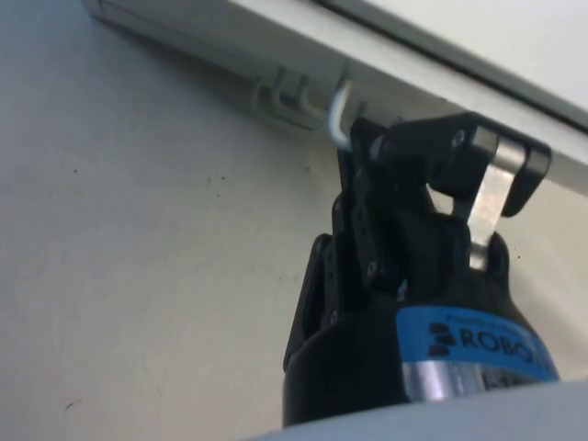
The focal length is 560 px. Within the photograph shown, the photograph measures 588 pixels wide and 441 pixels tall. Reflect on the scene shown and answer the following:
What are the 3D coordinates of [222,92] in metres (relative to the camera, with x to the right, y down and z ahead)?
(-0.066, -0.126, 0.512)

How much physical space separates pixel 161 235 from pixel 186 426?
0.20 metres

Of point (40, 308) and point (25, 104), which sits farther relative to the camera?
point (40, 308)

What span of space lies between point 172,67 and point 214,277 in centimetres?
19.8

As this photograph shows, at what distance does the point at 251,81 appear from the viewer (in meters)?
0.52

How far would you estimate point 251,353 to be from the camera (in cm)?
56.7

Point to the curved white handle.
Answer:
[338, 118]

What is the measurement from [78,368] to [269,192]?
0.24 metres

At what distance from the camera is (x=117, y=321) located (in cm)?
53.0

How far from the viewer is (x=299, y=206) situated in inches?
21.61

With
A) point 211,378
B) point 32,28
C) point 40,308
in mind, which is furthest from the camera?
point 211,378

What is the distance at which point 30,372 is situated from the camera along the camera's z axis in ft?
1.71

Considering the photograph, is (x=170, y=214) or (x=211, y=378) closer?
(x=170, y=214)

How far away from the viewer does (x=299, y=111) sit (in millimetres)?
518

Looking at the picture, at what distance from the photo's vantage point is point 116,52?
1.594 ft

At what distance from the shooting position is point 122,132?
49.9 centimetres

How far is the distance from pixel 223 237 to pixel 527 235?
330mm

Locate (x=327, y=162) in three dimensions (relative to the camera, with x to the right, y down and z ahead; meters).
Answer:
(0.031, -0.067, 0.547)
